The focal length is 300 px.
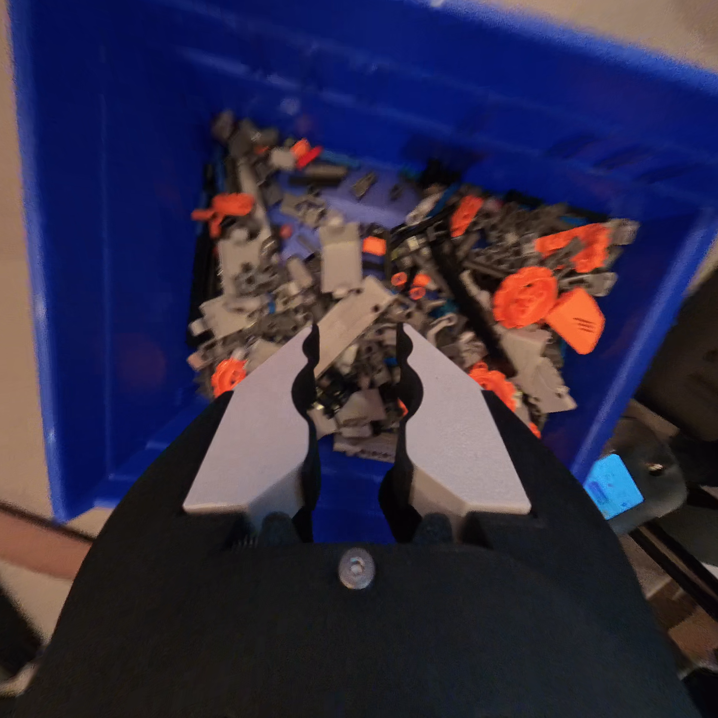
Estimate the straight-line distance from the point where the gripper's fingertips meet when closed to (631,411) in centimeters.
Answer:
24.8

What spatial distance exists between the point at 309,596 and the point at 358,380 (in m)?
0.162

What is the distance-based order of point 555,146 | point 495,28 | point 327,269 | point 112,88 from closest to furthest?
1. point 495,28
2. point 112,88
3. point 555,146
4. point 327,269

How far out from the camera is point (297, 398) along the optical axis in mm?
95

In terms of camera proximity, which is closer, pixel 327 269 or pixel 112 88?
pixel 112 88

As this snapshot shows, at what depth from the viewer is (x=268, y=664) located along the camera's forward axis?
1.57 inches

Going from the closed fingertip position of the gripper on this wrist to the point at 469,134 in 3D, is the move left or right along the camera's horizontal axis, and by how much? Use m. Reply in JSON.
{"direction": "right", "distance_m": 0.051}

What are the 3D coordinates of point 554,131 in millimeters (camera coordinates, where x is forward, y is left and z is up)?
(126, -82, 95)

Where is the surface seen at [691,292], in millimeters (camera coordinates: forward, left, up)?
(218, -240, 48)

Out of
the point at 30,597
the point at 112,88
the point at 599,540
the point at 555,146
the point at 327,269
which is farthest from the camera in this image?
the point at 30,597

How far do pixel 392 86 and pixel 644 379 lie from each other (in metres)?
0.253

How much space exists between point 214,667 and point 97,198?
0.504ft

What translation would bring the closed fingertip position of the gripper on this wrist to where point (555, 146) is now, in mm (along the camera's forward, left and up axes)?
(-17, -87, 79)

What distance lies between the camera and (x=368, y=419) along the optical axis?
208mm

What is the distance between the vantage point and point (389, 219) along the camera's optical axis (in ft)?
0.637

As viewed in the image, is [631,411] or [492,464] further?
[631,411]

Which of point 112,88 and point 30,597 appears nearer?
point 112,88

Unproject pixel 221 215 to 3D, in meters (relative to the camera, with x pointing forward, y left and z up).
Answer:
(0.181, 0.083, 0.086)

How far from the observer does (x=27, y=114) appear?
9.1 centimetres

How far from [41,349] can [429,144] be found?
7.58 inches

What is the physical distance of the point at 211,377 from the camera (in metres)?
0.213

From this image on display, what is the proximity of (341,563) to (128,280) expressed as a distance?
156 millimetres

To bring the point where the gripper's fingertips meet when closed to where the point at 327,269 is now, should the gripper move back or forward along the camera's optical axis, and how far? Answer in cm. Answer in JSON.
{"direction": "forward", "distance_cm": 3.7}

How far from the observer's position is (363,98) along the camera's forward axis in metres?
0.131

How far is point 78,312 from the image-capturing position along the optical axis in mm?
121

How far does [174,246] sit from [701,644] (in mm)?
2130

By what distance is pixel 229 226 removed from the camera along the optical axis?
0.187 meters
